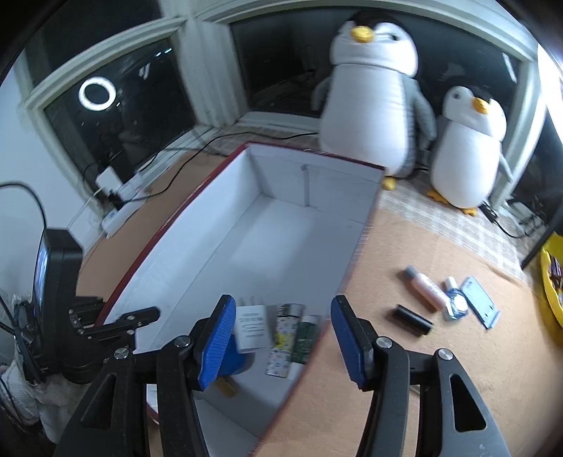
1. At what distance from the camera does the black cylinder near (411,320) appear?
19.8 cm
2. distance from camera to the box near (246,246)?
30.0 cm
3. What distance separates the charger near (252,327) from the camera?
21.2 cm
4. How much farther away does the pink bottle near (424,287) sit than the surface at (352,363)?
14.2 cm
5. Depth to the surface at (415,218), please.
29.2 cm
6. Where along the depth axis is the surface at (319,378), counting from the camera?
19.4 cm
7. Tell me which of the surface at (99,294) and the surface at (193,88) is more distant from the lens.
the surface at (193,88)
